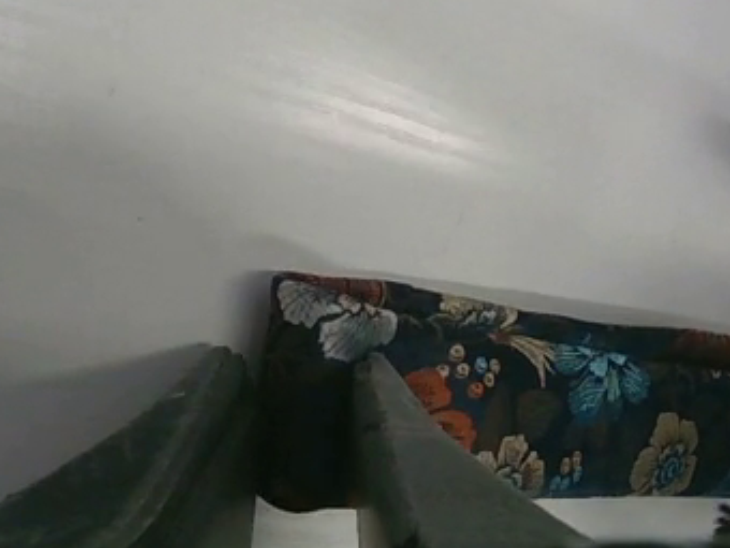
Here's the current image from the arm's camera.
**Work out how far point <290, 160> is from the camera's viewpoint. Use m.**
Around 0.153 metres.

**Measure the straight-line distance from point <232, 69> to point <99, 7>. Use m.**
Around 0.023 metres.

**Work out how far point <649, 181> is from point <7, 198>. Use m.**
Around 0.144 metres.

**Tell me the distance between point <290, 160> and point <574, 46>. Use m.**
Around 0.072 metres.

**Tell me how far into the scene point <649, 181> sits, measured from the camera. Use m.**
Around 0.213 metres.

**Give the depth of point <417, 452> relative to the camera. Use m.**
Around 0.099 metres.

**What's the range from the camera to point <232, 69> (m)?**
Around 0.143 metres.

